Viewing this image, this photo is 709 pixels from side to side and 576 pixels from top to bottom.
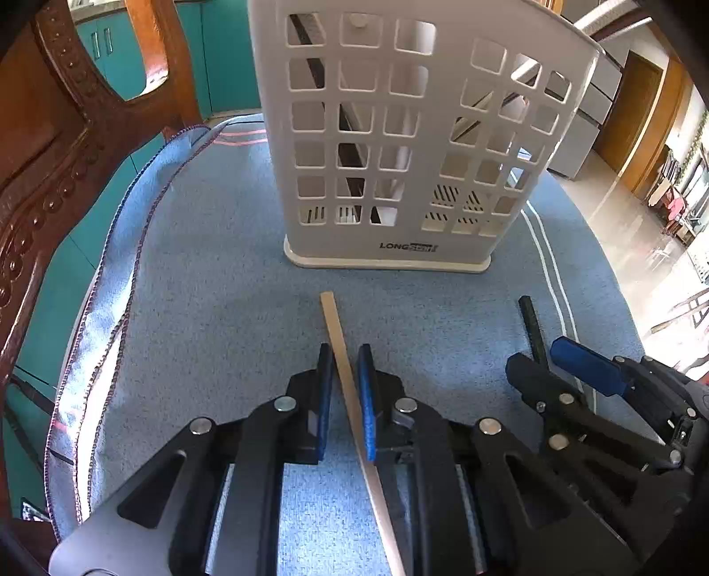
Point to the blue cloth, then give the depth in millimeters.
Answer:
(200, 288), 138 millimeters

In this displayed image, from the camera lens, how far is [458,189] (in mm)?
113

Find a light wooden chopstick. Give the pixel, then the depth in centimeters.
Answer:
(341, 350), 12.9 centimeters

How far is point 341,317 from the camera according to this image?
5.51 inches

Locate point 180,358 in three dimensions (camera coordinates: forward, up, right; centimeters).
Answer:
(11.6, -3.6, -8.2)

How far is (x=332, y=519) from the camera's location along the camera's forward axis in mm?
84

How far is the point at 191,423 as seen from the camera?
0.066 meters

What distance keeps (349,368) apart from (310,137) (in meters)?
0.103

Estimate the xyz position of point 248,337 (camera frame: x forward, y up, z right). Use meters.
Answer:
(0.129, -0.026, -0.047)

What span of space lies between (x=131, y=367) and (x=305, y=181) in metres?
0.130

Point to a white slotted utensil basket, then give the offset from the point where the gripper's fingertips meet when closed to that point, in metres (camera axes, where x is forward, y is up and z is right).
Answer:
[412,146], offset (-0.035, 0.090, 0.028)

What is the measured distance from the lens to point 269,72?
71mm

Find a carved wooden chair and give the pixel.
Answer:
[58, 124]

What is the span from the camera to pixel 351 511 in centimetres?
8.7

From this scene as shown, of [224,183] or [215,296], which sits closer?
[215,296]

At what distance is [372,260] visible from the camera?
15.6 cm

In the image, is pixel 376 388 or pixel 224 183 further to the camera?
pixel 224 183

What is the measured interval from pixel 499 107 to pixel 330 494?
17.1cm

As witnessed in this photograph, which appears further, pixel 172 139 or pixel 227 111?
pixel 227 111

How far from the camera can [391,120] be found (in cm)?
9.0

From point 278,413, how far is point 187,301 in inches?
3.66
